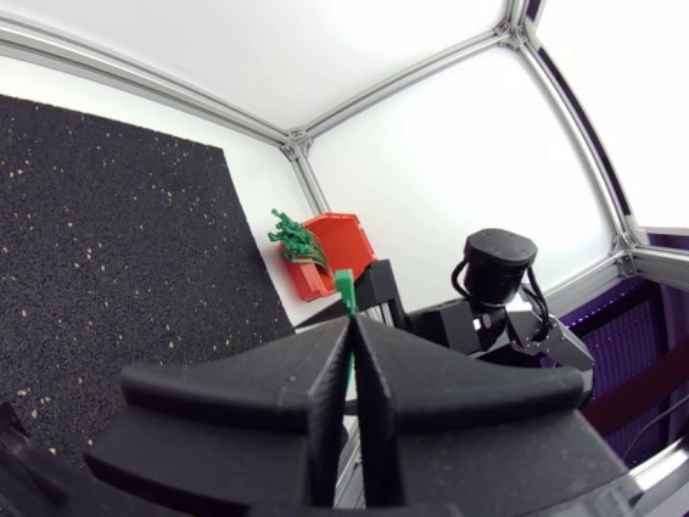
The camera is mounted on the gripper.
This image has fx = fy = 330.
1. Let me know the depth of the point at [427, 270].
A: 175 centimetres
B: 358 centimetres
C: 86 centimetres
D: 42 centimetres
C
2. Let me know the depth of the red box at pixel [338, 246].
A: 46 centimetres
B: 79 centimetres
B
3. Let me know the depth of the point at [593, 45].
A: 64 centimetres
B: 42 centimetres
B
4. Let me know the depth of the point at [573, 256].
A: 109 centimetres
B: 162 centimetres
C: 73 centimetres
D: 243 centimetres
C
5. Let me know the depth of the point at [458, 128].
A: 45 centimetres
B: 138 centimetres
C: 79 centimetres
C
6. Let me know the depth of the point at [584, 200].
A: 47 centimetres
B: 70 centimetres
B
